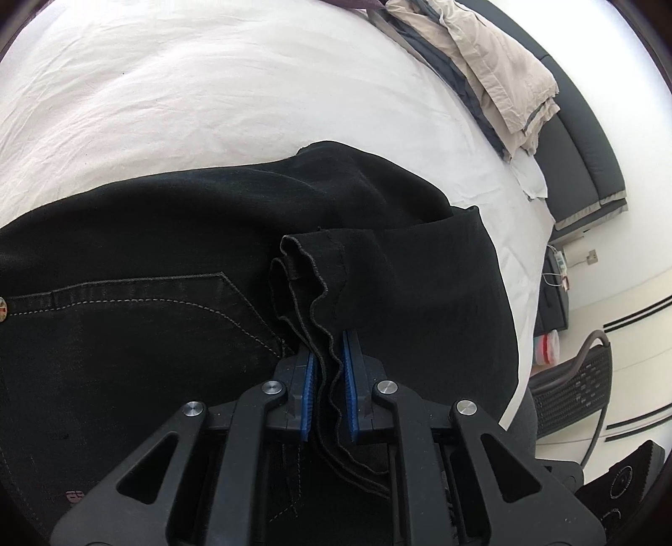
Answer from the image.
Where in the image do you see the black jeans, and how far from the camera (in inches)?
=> (177, 319), 4 inches
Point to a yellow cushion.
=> Yellow cushion not visible
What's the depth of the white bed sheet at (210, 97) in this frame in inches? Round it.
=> 7 inches
